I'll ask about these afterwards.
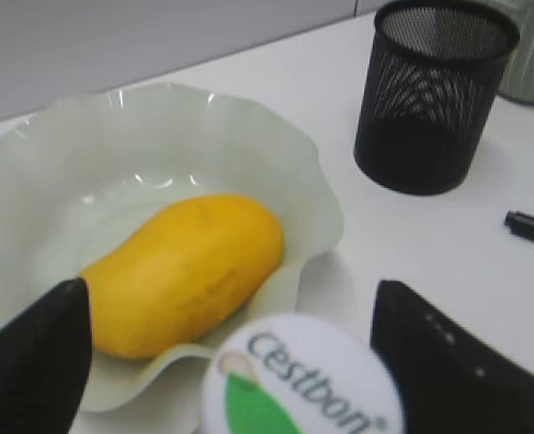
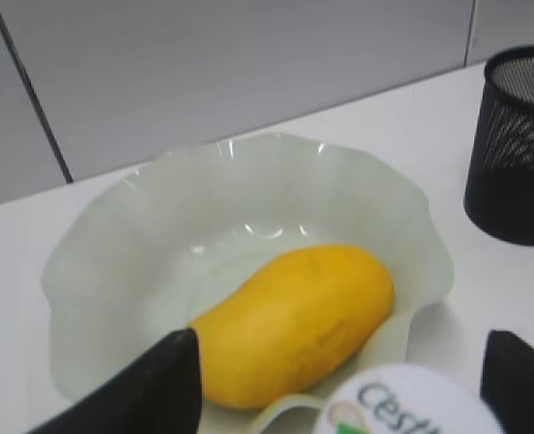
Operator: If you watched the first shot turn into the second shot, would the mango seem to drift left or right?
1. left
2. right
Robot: 2. right
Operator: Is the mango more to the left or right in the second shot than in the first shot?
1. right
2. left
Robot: 1. right
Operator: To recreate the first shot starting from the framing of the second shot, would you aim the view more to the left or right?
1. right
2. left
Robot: 1. right
